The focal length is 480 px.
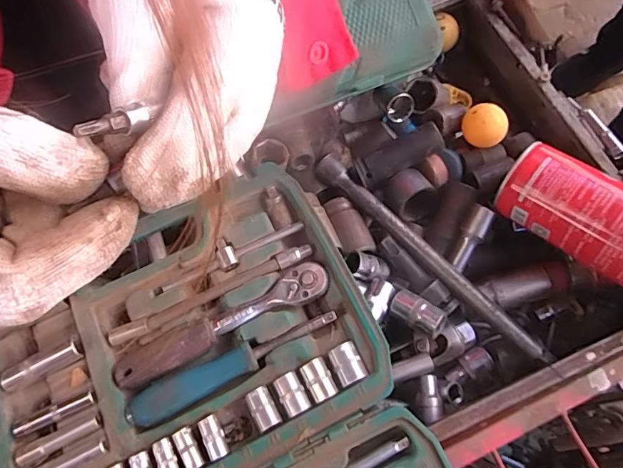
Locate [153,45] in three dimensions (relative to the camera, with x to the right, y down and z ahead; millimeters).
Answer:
(-61, -73, 180)

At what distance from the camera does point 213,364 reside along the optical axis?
1.055 feet

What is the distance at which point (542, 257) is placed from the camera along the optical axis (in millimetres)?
400

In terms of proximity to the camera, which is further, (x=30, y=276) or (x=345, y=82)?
(x=345, y=82)

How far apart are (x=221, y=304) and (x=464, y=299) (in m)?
0.191

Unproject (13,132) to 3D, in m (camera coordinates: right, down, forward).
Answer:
(-0.099, -0.034, 0.158)

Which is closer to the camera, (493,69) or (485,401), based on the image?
(485,401)

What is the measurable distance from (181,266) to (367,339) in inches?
5.60

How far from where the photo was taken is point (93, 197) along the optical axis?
17.7 centimetres

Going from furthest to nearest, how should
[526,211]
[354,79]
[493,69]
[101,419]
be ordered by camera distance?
[493,69]
[354,79]
[526,211]
[101,419]

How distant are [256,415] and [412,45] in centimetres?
31.9

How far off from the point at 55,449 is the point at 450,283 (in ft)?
0.974

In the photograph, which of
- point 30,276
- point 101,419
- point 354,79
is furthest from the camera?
point 354,79

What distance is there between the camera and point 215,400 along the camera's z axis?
1.040ft

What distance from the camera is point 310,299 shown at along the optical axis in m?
0.342

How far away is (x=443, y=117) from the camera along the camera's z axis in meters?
0.428

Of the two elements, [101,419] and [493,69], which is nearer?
[101,419]

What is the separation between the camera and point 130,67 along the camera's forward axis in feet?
0.589

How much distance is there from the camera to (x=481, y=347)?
38.3cm

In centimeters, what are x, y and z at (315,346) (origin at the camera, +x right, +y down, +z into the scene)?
(0.3, 7.6, 33.1)

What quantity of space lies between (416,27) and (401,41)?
0.020 meters

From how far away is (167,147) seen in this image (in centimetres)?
16.6

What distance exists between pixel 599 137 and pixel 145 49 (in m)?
0.384
